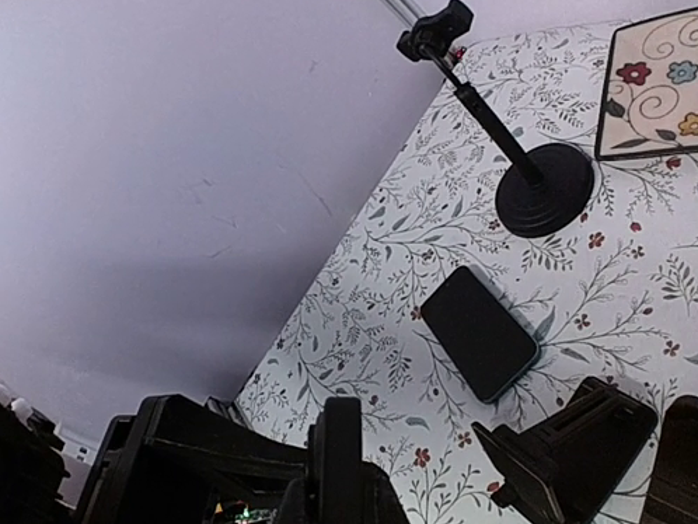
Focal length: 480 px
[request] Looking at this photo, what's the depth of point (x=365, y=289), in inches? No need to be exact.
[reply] The camera is 24 inches from point (x=365, y=289).
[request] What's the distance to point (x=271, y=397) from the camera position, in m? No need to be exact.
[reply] The camera is 0.63 meters from point (x=271, y=397).
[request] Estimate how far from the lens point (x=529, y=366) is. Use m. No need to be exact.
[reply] Roughly 0.37 meters.
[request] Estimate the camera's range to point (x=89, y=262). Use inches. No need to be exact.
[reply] Maybe 24 inches.
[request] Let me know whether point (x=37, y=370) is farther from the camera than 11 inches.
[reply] yes
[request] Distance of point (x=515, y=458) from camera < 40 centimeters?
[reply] yes
